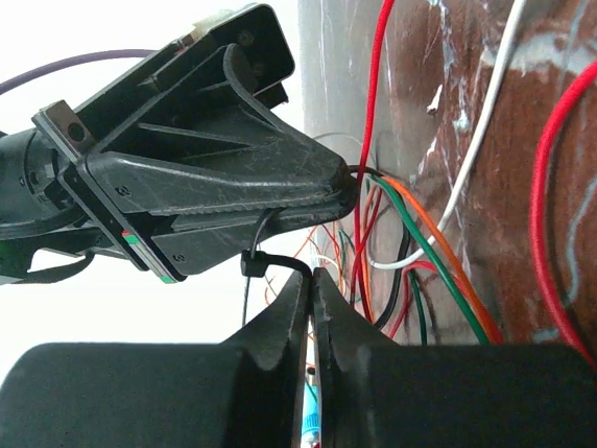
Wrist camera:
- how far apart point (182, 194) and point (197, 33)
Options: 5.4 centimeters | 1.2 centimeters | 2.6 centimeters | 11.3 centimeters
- 11.3 centimeters
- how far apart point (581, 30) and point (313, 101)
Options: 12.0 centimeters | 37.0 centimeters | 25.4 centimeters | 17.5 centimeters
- 37.0 centimeters
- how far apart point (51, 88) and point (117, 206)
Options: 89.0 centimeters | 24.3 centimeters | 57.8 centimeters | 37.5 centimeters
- 57.8 centimeters
